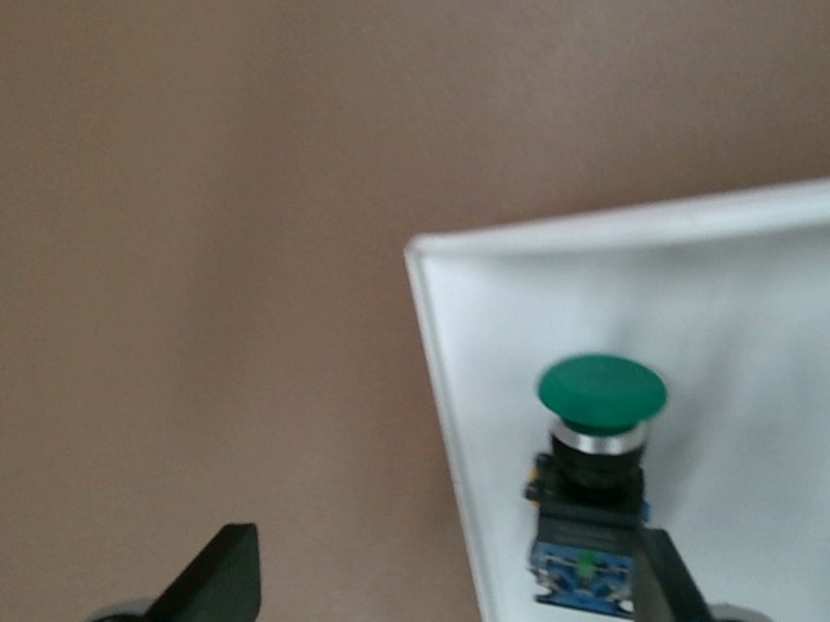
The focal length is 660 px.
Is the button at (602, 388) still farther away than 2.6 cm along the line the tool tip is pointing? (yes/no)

yes

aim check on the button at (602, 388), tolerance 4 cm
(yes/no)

no

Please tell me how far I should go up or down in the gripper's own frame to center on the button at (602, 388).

3.0 cm up

